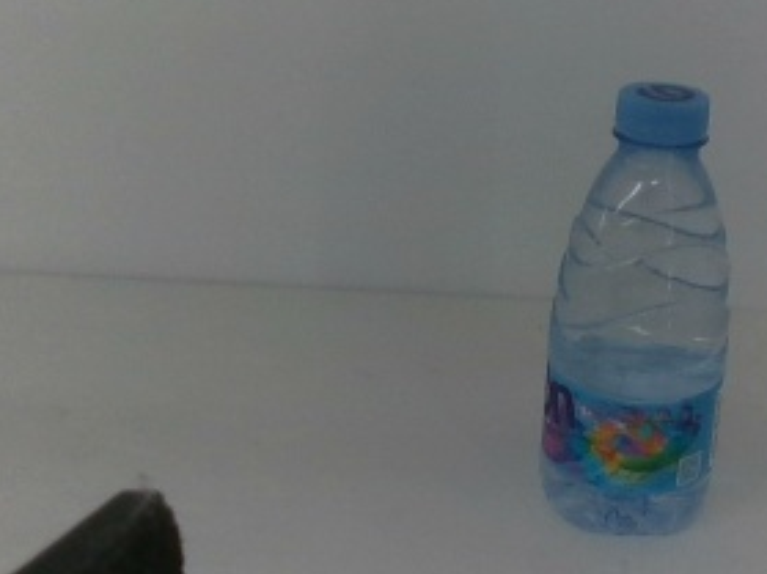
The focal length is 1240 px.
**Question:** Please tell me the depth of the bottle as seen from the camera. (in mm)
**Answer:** 436

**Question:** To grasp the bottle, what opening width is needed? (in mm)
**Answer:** 63

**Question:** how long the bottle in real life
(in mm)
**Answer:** 165

